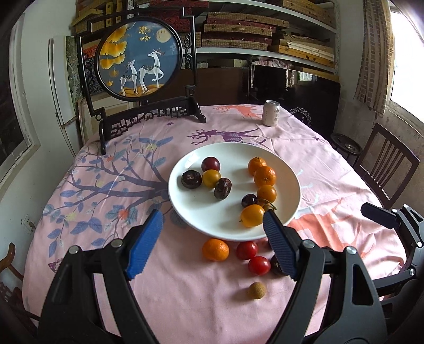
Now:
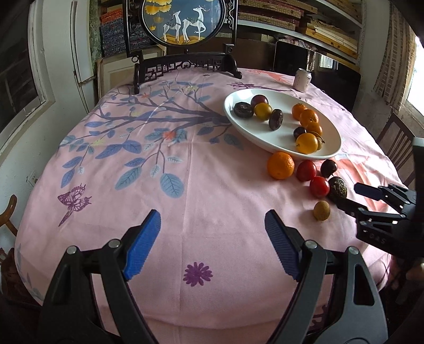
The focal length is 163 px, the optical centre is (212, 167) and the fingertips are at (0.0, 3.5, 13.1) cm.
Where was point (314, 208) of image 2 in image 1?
[249, 288]
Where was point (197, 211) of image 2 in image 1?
[142, 290]
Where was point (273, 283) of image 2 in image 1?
out of view
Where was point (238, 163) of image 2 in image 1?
[179, 246]
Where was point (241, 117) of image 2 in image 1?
[188, 188]
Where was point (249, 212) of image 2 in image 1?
[183, 292]
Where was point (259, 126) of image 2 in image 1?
[205, 197]
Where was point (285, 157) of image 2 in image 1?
[216, 244]
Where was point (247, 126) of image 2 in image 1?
[193, 200]
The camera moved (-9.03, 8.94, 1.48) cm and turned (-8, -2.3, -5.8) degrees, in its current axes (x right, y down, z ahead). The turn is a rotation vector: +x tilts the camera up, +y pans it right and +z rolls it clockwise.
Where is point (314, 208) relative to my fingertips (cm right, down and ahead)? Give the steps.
Same point in image 1: (249, 288)
Lens distortion: too large to triangulate
Depth ≈ 17.3 cm
Right of the camera ≈ 13.1 cm
Down from the camera ≈ 5.2 cm
Offset = (right, down, depth) - fingertips = (13.1, 5.2, 17.3) - (0.0, 3.5, 13.1) = (13.1, 1.7, 4.2) cm
If I closed now, would that point be between the fingertips? no
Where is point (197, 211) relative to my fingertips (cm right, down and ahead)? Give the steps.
Same point in image 1: (142, 290)
Lens distortion: too large to triangulate
Depth ≈ 17.8 cm
Right of the camera = (x - centre x) · depth / focal length = (197 - 212) · 17.8 / 163 = -1.6 cm
Down from the camera = (y - centre y) · depth / focal length = (211 - 167) · 17.8 / 163 = 4.8 cm
Offset = (right, down, depth) - fingertips = (-1.6, 4.8, 17.8) - (0.0, 3.5, 13.1) = (-1.6, 1.3, 4.7) cm
If I closed now, would that point be between the fingertips? no
